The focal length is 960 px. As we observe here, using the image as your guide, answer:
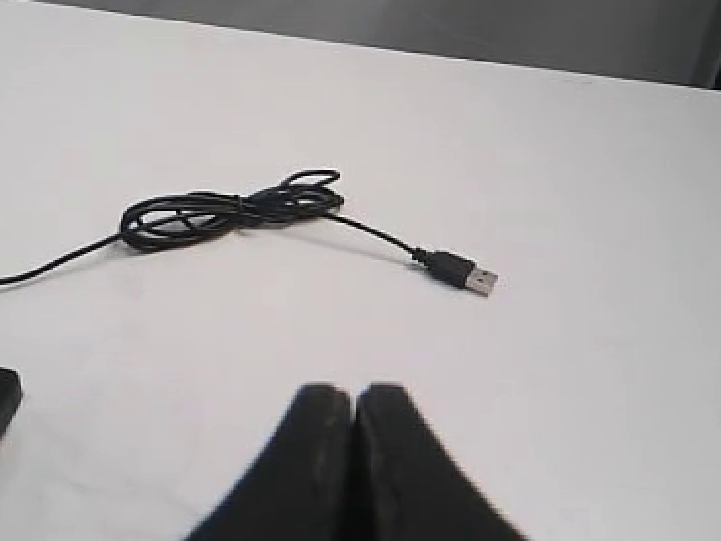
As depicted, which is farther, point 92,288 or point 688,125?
point 688,125

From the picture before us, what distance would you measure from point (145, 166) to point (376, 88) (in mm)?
172

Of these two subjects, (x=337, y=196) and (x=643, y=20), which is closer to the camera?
(x=337, y=196)

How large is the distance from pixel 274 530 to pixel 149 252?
1.155 ft

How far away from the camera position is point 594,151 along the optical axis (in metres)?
0.56

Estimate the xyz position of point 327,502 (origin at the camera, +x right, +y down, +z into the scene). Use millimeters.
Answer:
(-3, 21, 87)

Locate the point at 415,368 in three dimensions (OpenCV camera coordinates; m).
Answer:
(0.022, 0.039, 0.383)

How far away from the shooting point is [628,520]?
1.095 feet

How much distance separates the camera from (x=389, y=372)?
38.0 cm

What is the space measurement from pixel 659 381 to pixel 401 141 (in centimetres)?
20.8

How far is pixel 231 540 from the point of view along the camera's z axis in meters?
0.08

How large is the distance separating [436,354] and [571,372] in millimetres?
55

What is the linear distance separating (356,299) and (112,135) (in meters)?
0.18

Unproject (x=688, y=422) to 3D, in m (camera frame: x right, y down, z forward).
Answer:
(0.126, 0.058, 0.378)

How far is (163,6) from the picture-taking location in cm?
103.9

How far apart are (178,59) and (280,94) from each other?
7.4 centimetres

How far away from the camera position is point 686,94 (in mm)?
639

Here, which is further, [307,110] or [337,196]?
[307,110]

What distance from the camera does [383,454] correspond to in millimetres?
97

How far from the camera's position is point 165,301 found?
0.40 meters

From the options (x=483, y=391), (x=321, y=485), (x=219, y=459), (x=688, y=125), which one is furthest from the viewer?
(x=688, y=125)

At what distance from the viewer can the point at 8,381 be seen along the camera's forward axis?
0.32 m

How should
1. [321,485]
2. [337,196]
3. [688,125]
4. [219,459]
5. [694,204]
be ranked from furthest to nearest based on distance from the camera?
[688,125] → [694,204] → [337,196] → [219,459] → [321,485]
